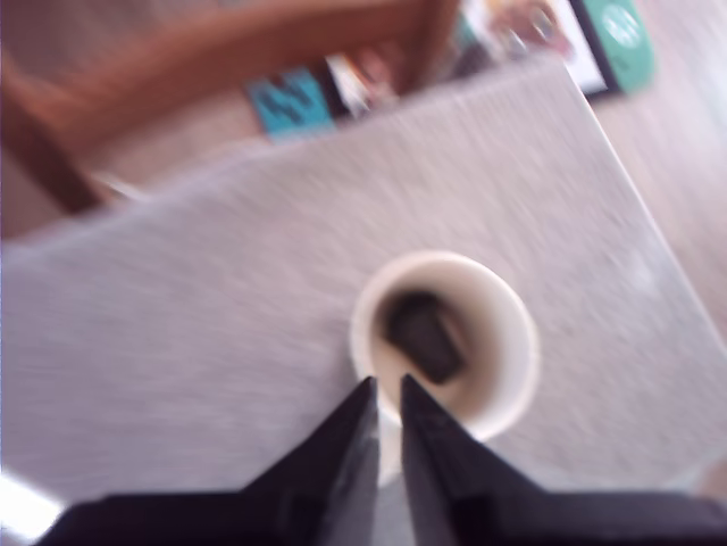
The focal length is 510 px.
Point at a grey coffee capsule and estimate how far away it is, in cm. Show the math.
Location: (423, 334)
Edges: (402, 296), (439, 382)
Span in pixels = √((439 − 402)² + (382 − 296)²) = 94 px
True span ≈ 5.5 cm
Distance = focal length × true span / span in pixels = 510 × 5.5 / 94 = 29.8 cm
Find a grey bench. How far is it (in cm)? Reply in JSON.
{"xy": [172, 330], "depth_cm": 28.4}
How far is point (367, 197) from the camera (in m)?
0.32
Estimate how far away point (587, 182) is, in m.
0.35
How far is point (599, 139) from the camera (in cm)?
36.4
